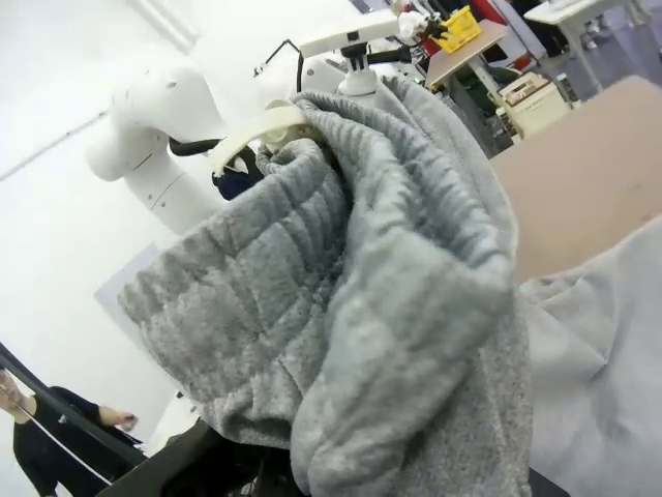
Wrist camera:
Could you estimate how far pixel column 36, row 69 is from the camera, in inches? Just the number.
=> 92.4
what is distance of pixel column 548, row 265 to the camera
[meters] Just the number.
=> 0.385
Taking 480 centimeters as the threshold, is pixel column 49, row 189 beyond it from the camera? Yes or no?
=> no
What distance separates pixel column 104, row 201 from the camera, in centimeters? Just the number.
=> 272.8
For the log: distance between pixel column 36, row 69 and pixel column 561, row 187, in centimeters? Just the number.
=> 397.4
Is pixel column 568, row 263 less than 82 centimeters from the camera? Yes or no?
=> yes
